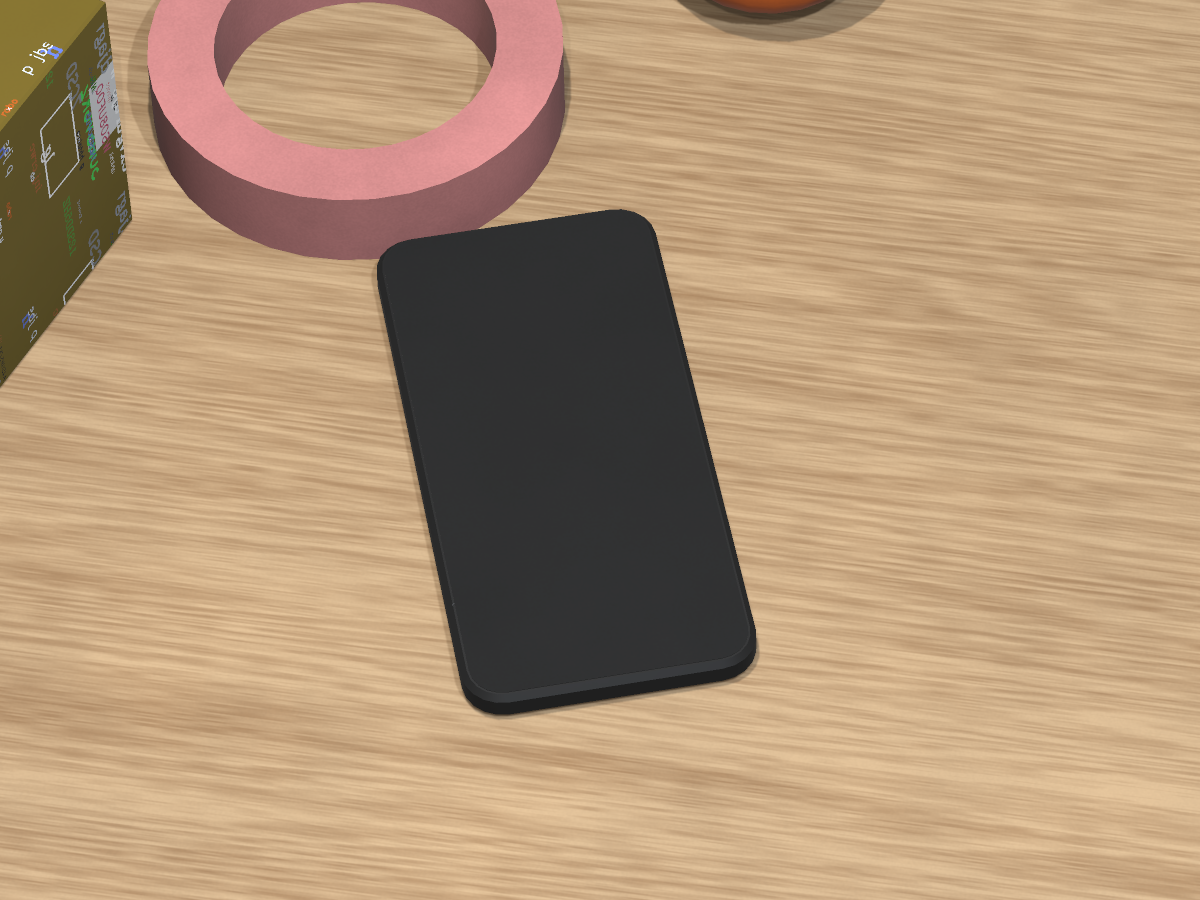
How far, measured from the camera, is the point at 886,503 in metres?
1.44

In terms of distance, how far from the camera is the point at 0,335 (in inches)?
57.28

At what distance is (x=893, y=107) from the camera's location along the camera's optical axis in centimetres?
152.4

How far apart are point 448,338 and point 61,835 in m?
0.18

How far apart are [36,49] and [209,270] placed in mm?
94

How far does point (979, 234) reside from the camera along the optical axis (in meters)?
1.50

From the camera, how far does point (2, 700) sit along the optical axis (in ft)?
4.61

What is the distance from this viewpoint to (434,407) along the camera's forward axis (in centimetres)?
145.0

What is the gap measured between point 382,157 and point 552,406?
0.09 meters

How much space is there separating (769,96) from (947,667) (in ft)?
0.65

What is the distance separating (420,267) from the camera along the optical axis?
148.0cm

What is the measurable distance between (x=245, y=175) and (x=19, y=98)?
85 millimetres

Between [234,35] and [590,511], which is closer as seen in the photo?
[590,511]

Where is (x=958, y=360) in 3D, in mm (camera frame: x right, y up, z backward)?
(93, 23, -1468)

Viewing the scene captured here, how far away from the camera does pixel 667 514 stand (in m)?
1.43

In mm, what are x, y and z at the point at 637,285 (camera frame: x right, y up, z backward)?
(10, 43, -1475)

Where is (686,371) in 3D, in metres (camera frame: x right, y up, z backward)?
(0.022, 0.020, -1.457)

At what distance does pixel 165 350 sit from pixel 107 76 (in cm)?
7.4

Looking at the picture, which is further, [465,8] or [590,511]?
[465,8]

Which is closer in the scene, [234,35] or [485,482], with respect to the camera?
[485,482]

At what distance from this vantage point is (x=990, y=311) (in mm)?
1478
